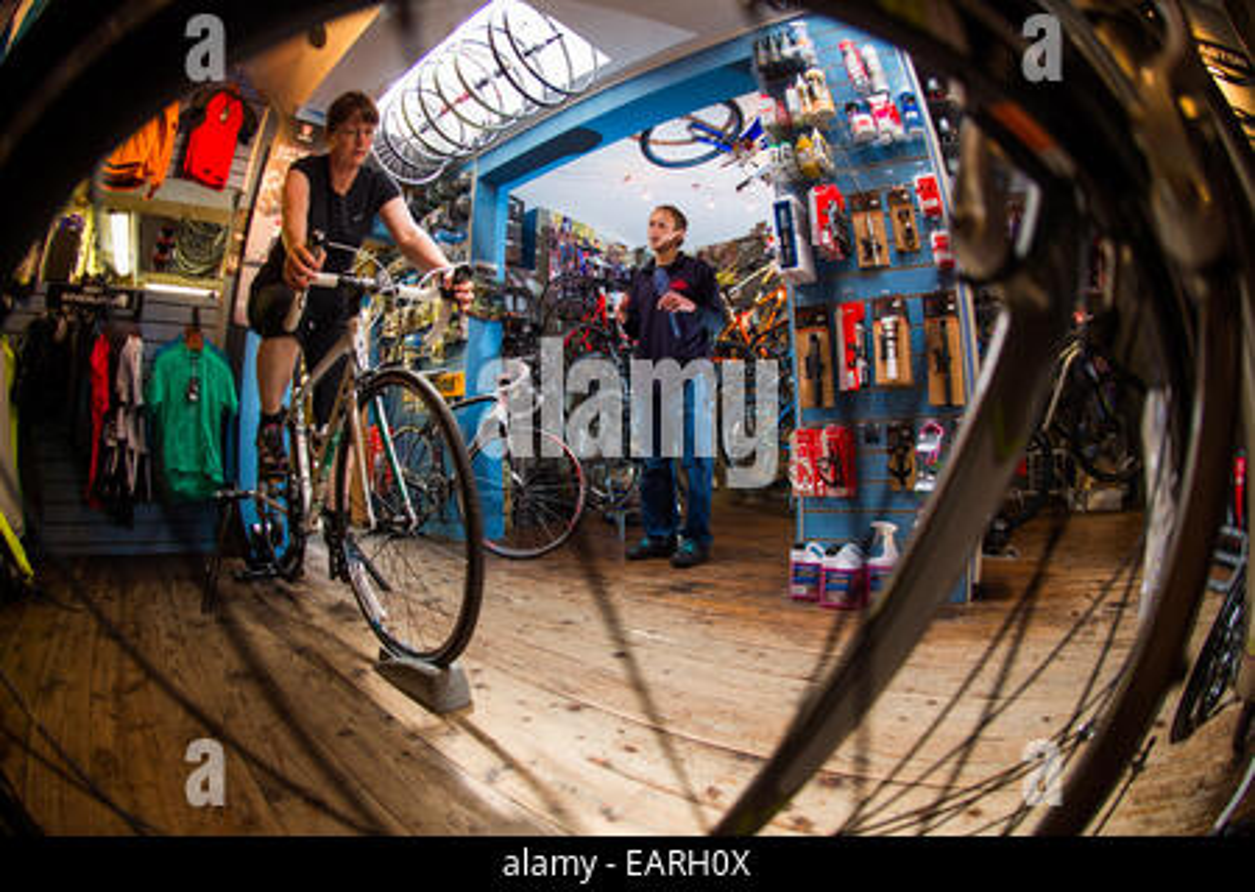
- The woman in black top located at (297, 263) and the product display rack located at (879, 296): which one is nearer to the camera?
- The woman in black top.
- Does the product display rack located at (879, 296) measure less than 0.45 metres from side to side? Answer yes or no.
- No.
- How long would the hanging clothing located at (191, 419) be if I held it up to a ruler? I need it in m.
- 0.60 metres.
